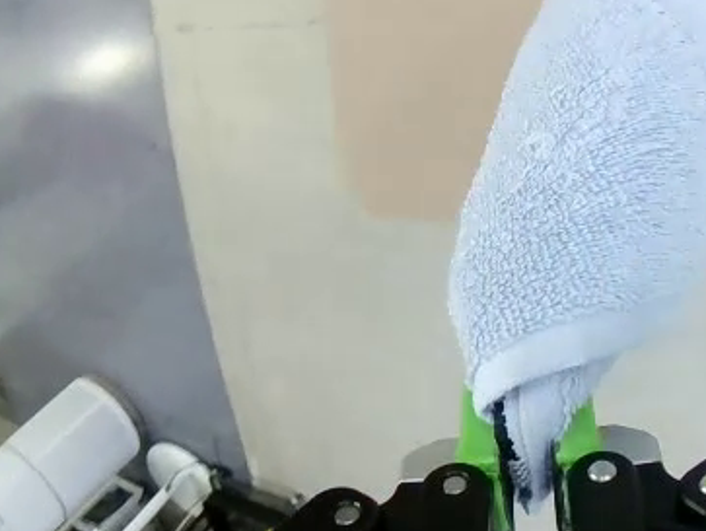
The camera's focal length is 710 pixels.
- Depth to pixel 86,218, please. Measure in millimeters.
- About 2317 mm.
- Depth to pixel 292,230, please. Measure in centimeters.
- About 186.4 cm.
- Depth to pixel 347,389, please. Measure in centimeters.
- About 206.7 cm.
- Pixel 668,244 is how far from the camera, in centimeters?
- About 12.1 cm.
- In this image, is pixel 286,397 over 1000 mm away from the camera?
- Yes.
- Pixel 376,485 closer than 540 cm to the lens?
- Yes.
